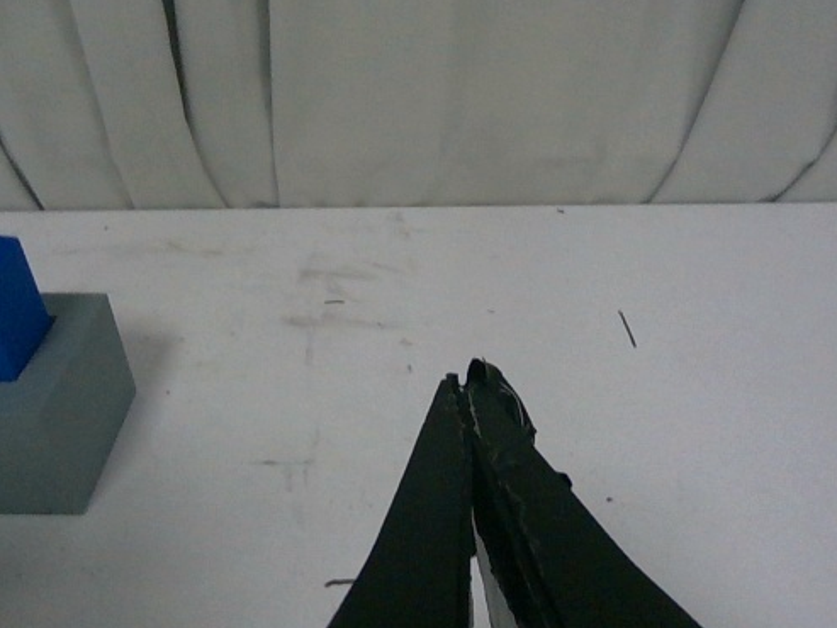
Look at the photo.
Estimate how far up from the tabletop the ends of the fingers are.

24.7 cm

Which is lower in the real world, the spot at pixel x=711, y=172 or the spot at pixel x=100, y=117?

the spot at pixel x=711, y=172

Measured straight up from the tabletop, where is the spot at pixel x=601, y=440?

0.0 cm

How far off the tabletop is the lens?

32.1 cm

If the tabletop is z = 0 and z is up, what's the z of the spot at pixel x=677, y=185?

2.8 cm

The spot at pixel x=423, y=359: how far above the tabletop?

0.0 cm

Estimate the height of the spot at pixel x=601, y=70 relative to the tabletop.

14.1 cm

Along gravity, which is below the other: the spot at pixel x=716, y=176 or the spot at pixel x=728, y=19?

the spot at pixel x=716, y=176

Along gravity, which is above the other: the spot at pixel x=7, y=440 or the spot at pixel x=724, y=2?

the spot at pixel x=724, y=2

